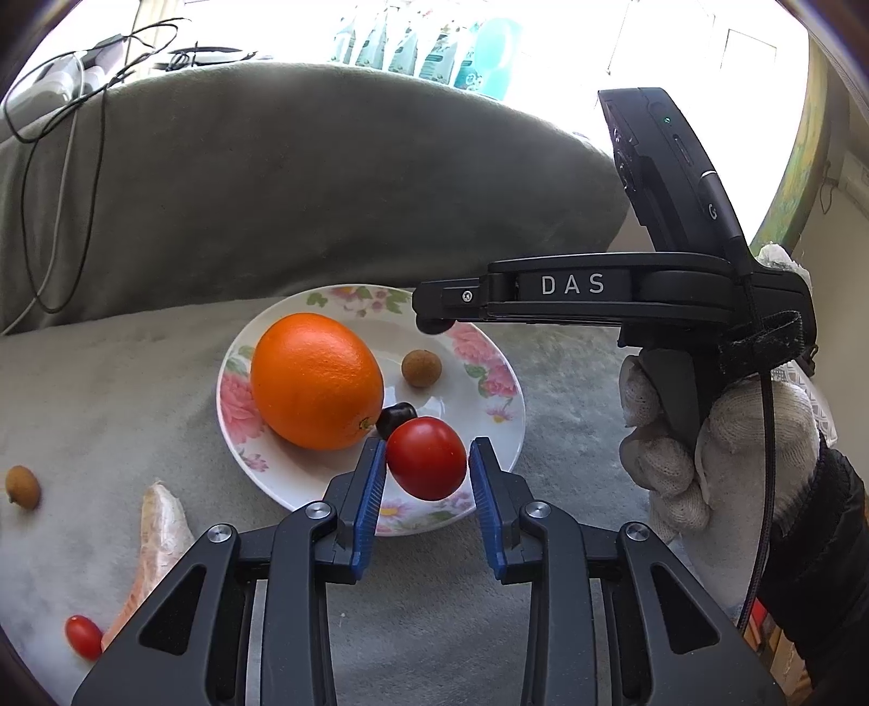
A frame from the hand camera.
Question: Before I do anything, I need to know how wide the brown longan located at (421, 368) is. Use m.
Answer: 0.03 meters

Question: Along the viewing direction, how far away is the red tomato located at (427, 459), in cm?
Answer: 11 centimeters

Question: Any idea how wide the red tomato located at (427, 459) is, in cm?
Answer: 3 centimeters

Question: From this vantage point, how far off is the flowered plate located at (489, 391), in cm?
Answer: 21 centimeters

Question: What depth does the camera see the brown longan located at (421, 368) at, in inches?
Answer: 8 inches

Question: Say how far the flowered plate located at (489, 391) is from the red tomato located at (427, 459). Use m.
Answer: 0.11 meters

